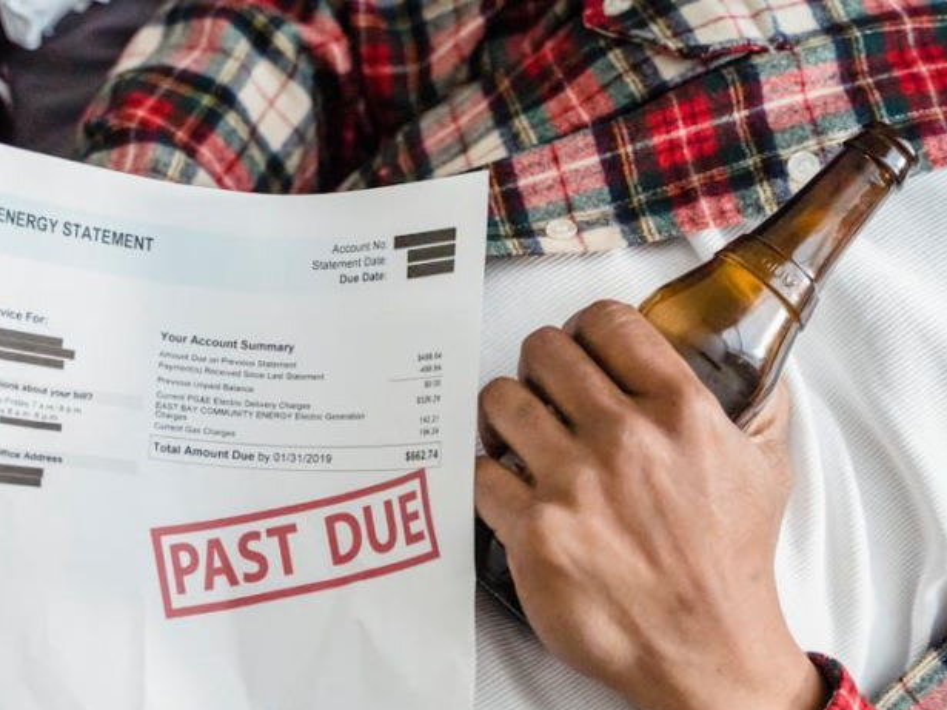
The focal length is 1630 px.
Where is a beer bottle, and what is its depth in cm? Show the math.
Position in the image: (755, 293)
Edge pixels: (490, 587), (901, 137)
Size in the image = √((901 - 490)² + (587 - 137)²) = 609 px
Physical size ≈ 22.5 cm
Distance = focal length × physical size / size in the image = 1630 × 22.5 / 609 = 60.2 cm
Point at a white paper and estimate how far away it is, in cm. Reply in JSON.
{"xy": [174, 621], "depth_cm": 60.6}
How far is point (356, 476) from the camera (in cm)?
61.5
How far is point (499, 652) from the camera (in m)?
0.629
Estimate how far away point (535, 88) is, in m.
0.726
